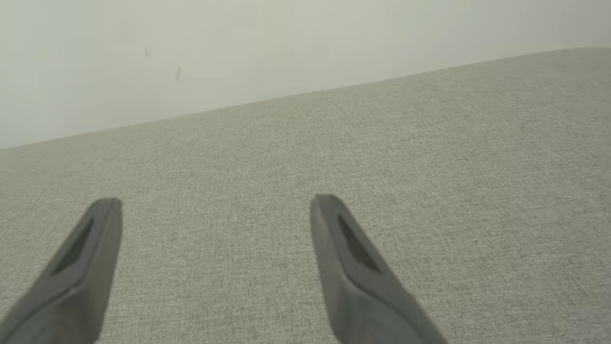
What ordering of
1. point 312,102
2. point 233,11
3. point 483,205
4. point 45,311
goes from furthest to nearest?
point 233,11, point 312,102, point 483,205, point 45,311

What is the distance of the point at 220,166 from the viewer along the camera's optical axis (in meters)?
0.34

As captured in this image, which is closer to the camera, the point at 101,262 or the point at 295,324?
the point at 101,262

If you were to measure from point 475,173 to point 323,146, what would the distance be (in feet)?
0.34

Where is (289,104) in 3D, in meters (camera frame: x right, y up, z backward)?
(-0.015, 0.063, -0.442)

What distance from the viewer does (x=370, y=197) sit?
0.28 m

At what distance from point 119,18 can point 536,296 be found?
539 millimetres

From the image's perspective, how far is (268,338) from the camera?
207mm

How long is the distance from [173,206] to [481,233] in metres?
0.18

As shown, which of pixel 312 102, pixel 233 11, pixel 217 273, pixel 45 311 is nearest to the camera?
pixel 45 311

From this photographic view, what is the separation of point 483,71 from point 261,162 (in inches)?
9.43

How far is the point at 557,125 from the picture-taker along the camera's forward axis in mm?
336

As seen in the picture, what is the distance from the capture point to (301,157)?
335 millimetres

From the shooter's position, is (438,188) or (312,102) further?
(312,102)

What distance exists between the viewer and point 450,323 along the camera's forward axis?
0.21 m

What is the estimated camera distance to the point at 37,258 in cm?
26.6

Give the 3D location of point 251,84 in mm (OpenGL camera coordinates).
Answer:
(-72, 116, -621)

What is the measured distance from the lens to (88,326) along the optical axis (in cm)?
7.9

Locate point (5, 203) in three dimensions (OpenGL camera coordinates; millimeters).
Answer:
(-231, -23, -331)

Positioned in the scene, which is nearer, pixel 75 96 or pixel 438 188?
pixel 438 188

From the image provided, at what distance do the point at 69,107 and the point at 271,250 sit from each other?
1.610ft

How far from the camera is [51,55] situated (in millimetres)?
577

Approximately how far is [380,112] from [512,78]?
124 mm
